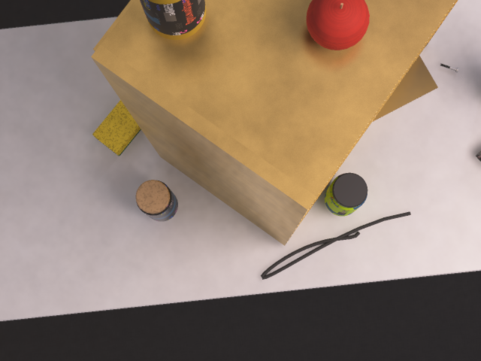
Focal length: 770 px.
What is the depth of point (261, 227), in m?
1.368
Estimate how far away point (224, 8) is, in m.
0.831
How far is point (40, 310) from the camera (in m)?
1.398
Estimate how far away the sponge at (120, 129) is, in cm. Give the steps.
True size ≈ 6.4 cm
Endpoints: (106, 117), (132, 139)
Apparent size = sqrt((132 - 106)^2 + (139 - 117)^2) = 34 px
Depth = focal length * true size / apparent size = 770 * 6.4 / 34 = 144.9 cm
